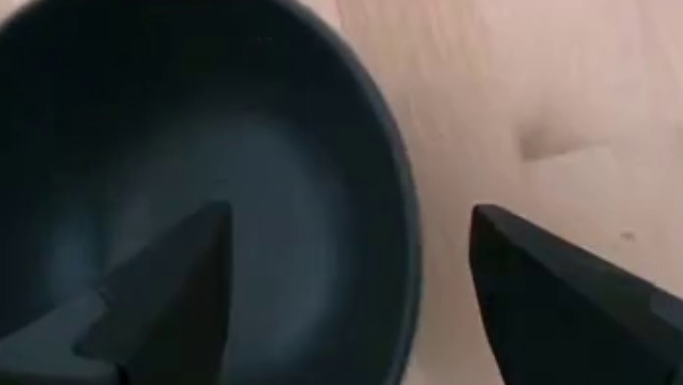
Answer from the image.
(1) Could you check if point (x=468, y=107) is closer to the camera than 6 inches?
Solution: no
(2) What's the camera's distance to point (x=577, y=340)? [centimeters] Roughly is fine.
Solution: 8 centimeters
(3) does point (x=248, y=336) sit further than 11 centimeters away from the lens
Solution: yes
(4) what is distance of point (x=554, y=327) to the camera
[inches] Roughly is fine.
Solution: 3 inches
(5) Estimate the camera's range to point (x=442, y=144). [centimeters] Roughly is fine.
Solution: 22 centimeters
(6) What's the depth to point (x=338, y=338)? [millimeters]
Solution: 198 millimeters
